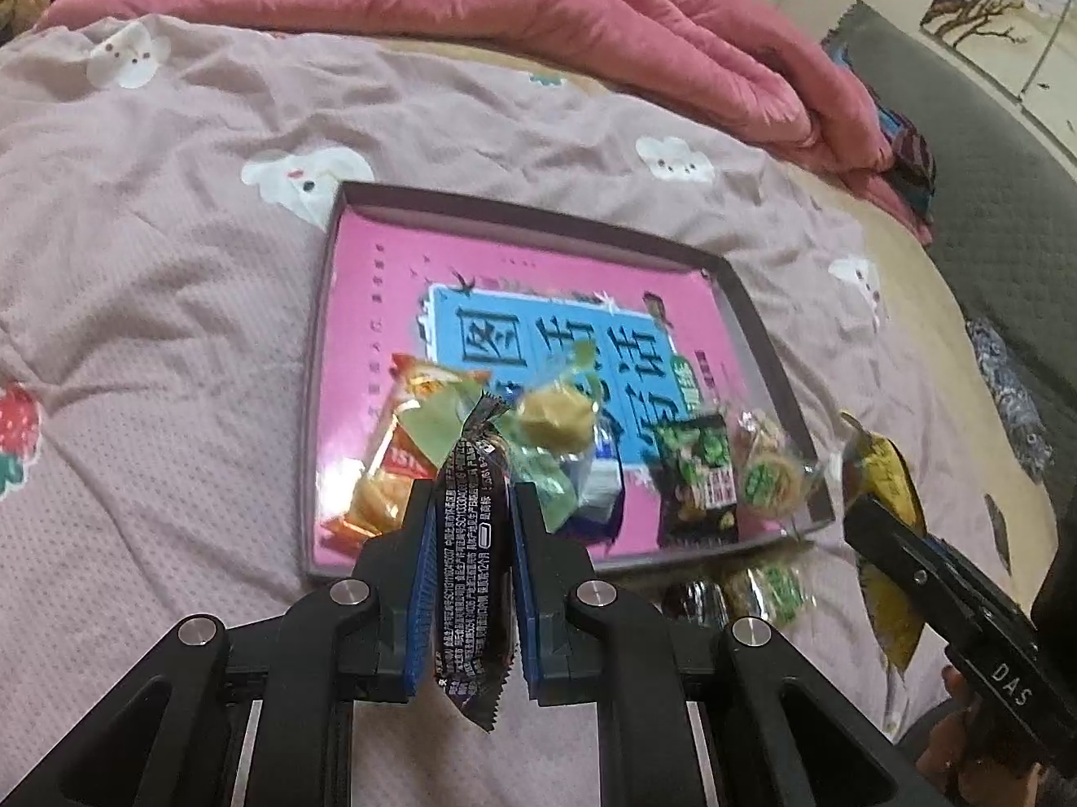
If the orange cracker pack at pixel (380,497) were in the middle of the frame, which direction, right or left, would the camera turn to put the yellow candy at pixel (555,420) there instead?
Answer: right
If I tell someone to run a cable straight from the camera to one object, which needs less cable, the orange cracker pack at pixel (380,497) or the dark chocolate bar at pixel (471,566)?
Answer: the dark chocolate bar
If the camera photo were rotated 360 degrees, which side of the yellow candy at pixel (555,420) would the orange cracker pack at pixel (380,497) appear on: left or right?
Answer: left
Suppose someone pokes the dark tray at pixel (325,379) so it slides right in the picture; does it go away from the centre or toward the centre of the frame?
Answer: toward the centre
